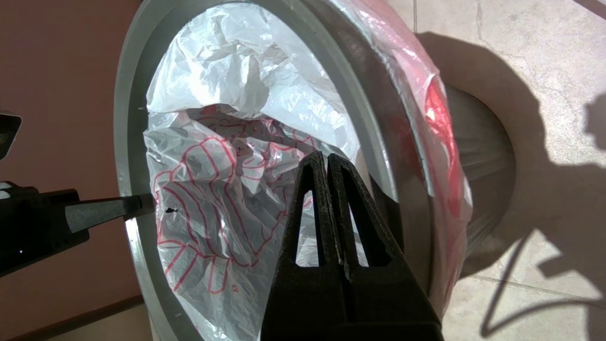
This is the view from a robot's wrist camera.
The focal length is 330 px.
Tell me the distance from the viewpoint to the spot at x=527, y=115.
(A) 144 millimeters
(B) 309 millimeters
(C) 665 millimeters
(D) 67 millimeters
B

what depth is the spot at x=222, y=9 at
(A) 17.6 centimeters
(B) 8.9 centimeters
A

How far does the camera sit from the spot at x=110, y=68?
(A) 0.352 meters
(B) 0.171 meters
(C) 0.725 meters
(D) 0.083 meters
C

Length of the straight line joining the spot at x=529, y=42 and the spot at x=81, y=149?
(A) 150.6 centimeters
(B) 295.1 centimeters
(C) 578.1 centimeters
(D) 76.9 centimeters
D

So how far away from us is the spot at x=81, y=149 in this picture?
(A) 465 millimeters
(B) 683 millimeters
B

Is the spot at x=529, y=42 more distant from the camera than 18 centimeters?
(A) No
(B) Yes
B

